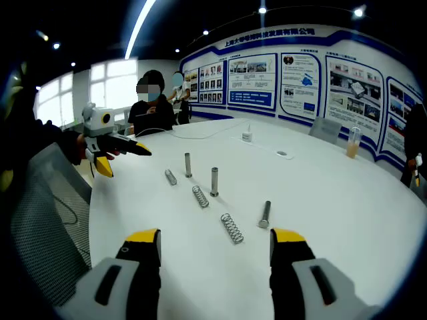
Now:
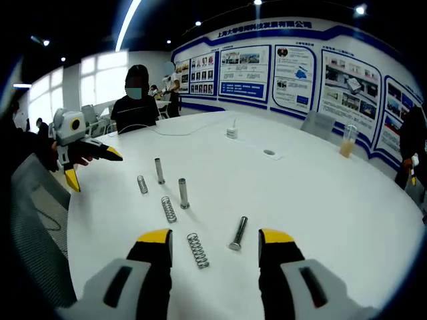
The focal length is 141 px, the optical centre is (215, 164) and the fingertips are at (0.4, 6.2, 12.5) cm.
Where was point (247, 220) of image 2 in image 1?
[270, 204]
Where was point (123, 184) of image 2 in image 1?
[150, 177]
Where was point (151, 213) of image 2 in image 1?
[182, 201]
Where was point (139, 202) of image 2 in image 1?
[168, 192]
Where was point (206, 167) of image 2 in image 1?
[228, 164]
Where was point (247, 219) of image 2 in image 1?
[270, 203]
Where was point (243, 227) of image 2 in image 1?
[268, 208]
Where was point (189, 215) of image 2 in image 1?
[218, 201]
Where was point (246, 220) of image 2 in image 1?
[270, 203]
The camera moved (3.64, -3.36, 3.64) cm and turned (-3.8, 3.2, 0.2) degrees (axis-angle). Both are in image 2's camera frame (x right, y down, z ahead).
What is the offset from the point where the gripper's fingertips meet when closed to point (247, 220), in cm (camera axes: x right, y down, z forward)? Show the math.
Same point in image 1: (270, 204)
Lens distortion: small
With the camera's turn undone = (270, 204) rotated by (3.8, -3.2, -0.2) degrees = (260, 193)
Disparity in y = 193 - 220 = -27 px
Pixels from centre = 193 - 164 = 29 px
Depth = (focal length * move down - pixels from centre * move ahead) / disparity = (141 * (-3.36) - 29 * 3.64) / (-27) = (-473.76 - 105.56) / (-27) = -579.32 / (-27) = 21.5 cm
Right of the camera ~ 5.3 cm
Down from the camera ~ 9.2 cm
From the fingertips = (right, down, depth) - fingertips = (5.3, 9.2, 21.5) - (0.4, 6.2, 12.5) = (4.9, 3.0, 9.0) cm
Between the fingers? no
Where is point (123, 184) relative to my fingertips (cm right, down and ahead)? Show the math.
Same point in image 1: (150, 177)
Lens distortion: too large to triangulate
Estimated depth ~ 27.4 cm
Right of the camera ~ -21.4 cm
Down from the camera ~ 4.5 cm
From the fingertips = (right, down, depth) - fingertips = (-21.4, 4.5, 27.4) - (0.4, 6.2, 12.5) = (-21.8, -1.7, 14.9) cm
Between the fingers? no
